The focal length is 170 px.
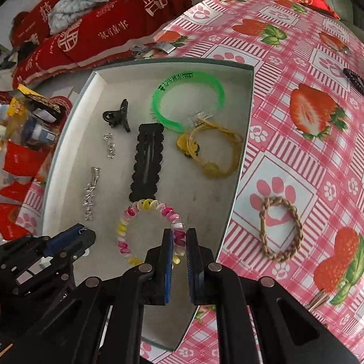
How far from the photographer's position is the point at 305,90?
147mm

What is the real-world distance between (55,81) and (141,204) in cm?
182.6

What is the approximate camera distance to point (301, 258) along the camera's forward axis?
12.4 cm

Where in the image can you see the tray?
(241, 156)

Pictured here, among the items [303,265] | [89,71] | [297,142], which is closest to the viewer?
[303,265]

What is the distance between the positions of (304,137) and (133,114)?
0.19 metres

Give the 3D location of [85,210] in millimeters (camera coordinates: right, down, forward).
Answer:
(-114, 32, 181)

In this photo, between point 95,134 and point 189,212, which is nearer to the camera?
point 189,212

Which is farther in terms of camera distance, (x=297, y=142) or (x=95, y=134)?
(x=95, y=134)

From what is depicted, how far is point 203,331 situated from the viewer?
13.4 centimetres

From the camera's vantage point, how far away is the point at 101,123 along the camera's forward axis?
19.9cm

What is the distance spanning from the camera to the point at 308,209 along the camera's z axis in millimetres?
131

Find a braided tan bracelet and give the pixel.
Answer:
[280,229]

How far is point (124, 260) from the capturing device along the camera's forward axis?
6.32 inches

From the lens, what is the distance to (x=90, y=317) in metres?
0.04

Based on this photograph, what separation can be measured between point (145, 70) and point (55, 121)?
563 mm

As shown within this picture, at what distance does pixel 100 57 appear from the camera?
856 mm

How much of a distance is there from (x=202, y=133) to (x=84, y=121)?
0.16 metres

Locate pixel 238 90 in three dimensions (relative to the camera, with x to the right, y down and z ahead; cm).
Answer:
(6.0, -9.8, 15.7)

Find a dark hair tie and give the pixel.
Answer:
[357, 82]
